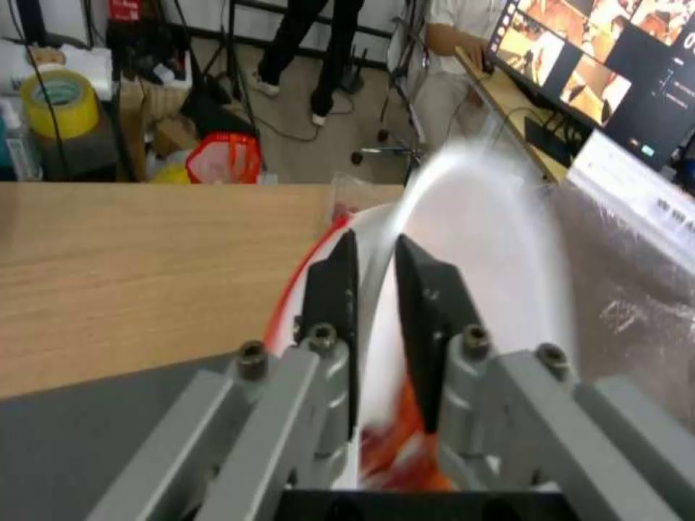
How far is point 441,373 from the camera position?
0.329 feet

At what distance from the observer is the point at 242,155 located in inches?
60.93

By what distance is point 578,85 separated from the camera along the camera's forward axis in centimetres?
113.6

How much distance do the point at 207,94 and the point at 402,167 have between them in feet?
4.137

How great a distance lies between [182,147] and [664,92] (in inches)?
70.80

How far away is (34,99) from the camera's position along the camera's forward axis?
2.339ft

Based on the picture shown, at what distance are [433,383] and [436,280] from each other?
0.085 feet

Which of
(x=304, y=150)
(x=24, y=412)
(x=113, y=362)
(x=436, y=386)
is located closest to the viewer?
(x=436, y=386)

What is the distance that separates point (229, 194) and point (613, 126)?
1.198 m

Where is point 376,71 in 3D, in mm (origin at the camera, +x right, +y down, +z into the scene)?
(286, -1273, 3142)

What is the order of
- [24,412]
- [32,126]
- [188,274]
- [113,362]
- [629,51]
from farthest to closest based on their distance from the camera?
[629,51] > [32,126] > [188,274] > [113,362] > [24,412]

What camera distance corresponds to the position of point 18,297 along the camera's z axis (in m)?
0.419

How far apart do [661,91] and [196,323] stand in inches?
52.53

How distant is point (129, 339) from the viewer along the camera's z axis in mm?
431

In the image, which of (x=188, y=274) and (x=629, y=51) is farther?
(x=629, y=51)

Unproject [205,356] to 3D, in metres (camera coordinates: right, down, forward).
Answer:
(-0.176, 0.090, 0.449)

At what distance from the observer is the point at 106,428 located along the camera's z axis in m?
0.372

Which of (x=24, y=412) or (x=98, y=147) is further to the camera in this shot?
(x=98, y=147)

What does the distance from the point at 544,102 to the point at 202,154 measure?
135.6 cm

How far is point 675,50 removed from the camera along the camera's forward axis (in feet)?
3.230

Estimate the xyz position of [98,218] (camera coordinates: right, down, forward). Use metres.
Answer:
(-0.357, -0.048, 0.513)

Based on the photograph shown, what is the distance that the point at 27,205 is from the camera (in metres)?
0.490
